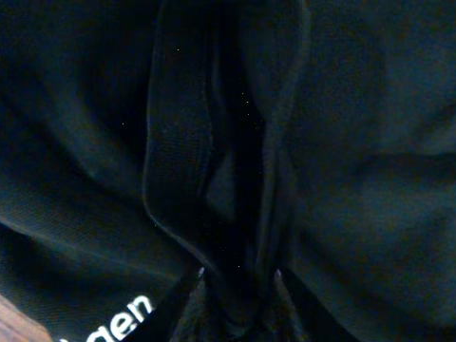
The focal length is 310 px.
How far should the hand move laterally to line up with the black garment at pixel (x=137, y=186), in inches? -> Maybe 1.8 inches left.
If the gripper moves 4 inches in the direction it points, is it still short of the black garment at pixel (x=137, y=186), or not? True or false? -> False.
